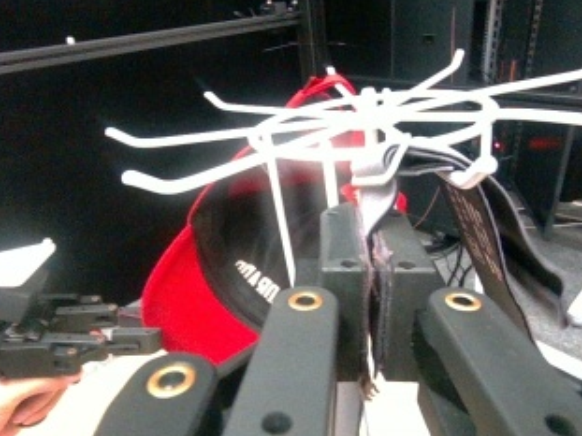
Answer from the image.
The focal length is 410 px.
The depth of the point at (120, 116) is 116.6 centimeters.
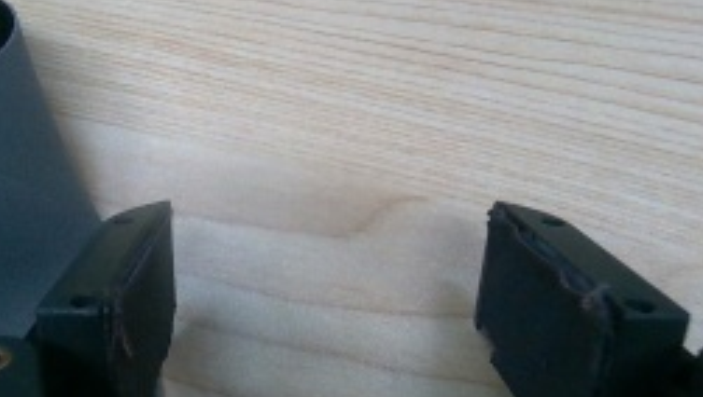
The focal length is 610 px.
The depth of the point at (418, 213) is 12.7 centimeters.
